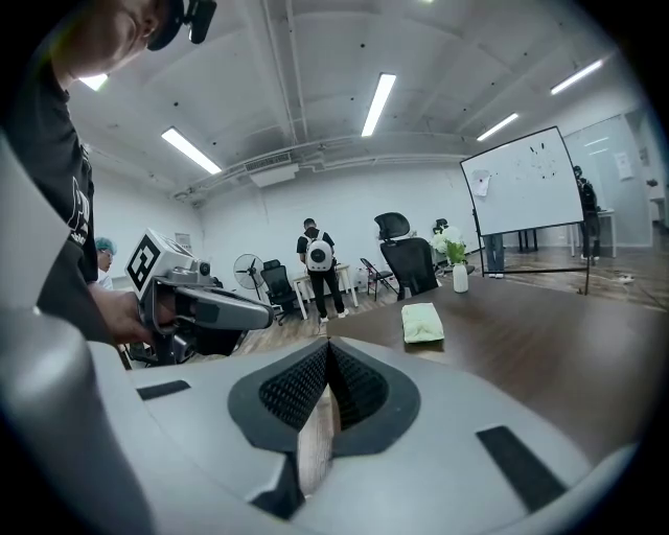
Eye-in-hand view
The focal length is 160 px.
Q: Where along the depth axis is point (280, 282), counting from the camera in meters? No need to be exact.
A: 3.1
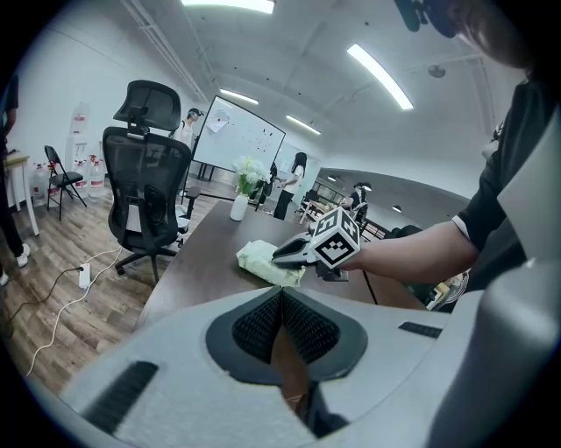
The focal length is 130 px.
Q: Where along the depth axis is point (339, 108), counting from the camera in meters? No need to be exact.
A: 3.0
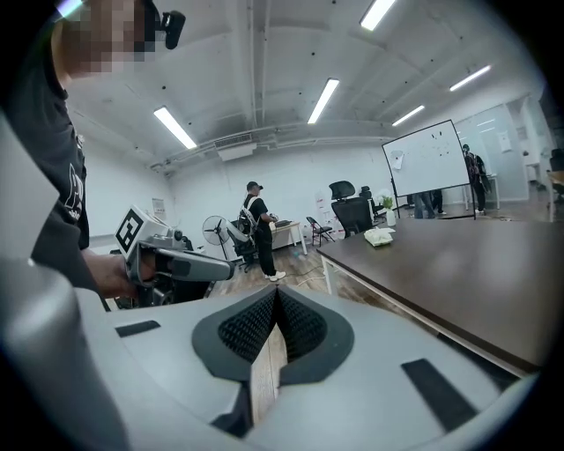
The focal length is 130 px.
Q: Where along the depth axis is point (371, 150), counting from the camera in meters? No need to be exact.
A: 4.1
